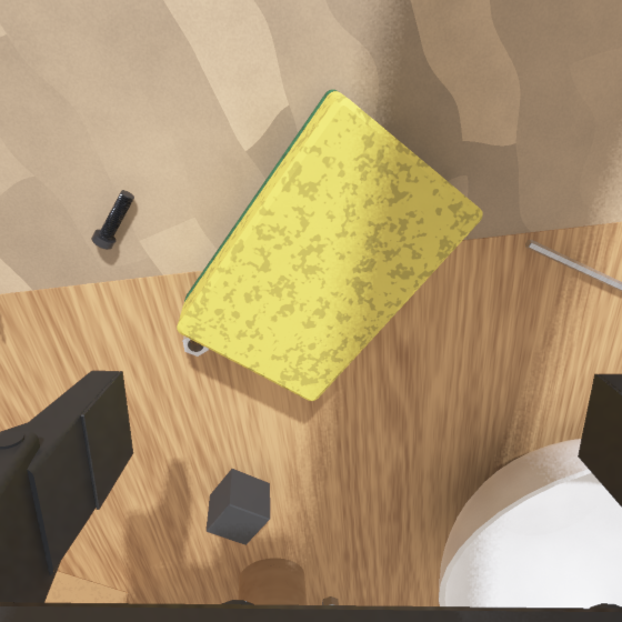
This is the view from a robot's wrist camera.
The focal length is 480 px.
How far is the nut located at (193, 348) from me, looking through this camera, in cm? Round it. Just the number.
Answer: 20
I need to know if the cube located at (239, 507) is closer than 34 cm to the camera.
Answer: Yes.
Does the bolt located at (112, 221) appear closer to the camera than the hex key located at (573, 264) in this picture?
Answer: Yes.
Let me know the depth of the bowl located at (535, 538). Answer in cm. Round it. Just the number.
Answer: 29
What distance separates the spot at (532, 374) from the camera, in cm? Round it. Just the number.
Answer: 23
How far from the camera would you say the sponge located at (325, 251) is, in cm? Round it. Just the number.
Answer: 16
